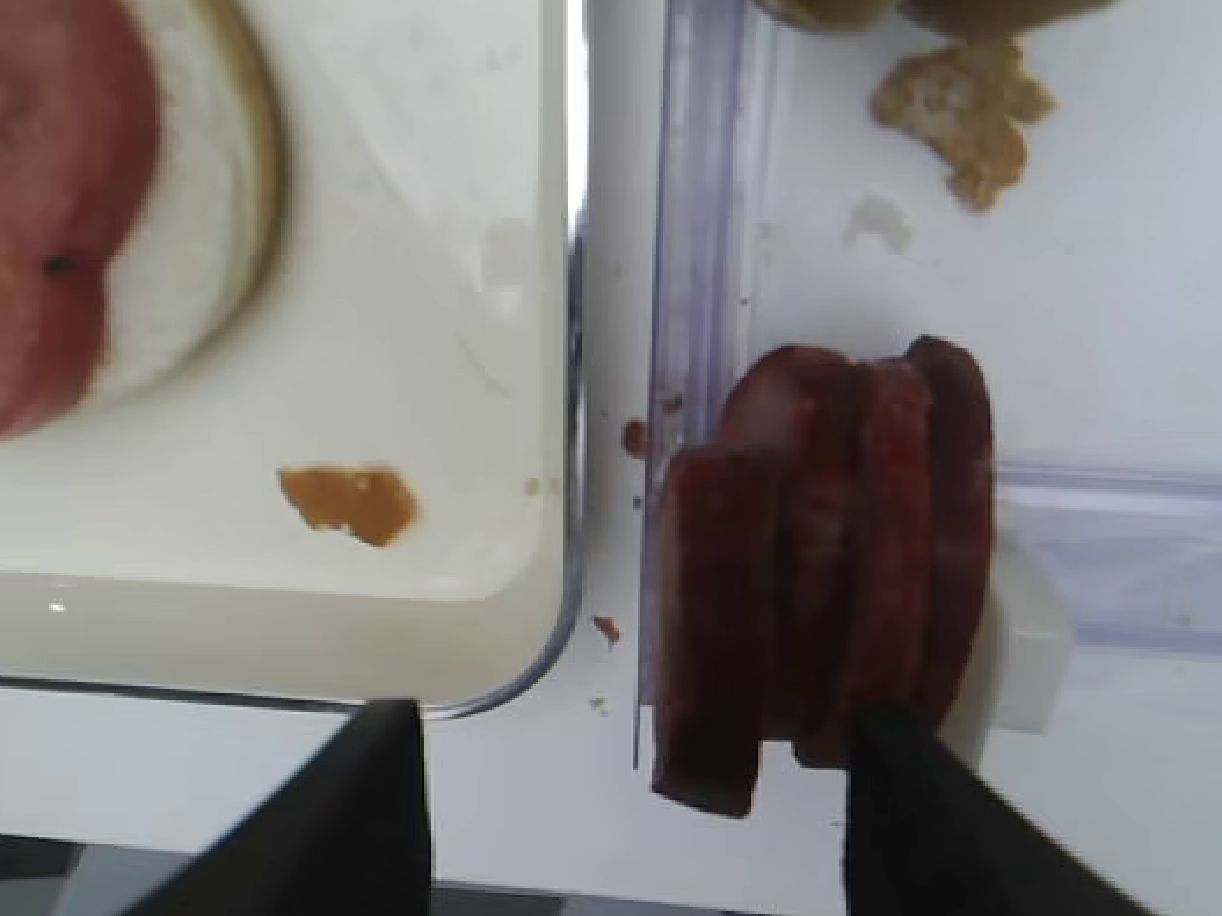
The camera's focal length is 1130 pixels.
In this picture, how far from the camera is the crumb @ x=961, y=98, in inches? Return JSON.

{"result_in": 7.0}

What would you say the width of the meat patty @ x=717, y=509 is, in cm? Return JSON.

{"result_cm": 1.4}

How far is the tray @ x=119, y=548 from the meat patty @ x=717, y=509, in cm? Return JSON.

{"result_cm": 14.1}

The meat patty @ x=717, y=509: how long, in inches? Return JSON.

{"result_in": 1.8}

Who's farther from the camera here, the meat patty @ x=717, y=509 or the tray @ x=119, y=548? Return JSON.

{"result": "tray"}

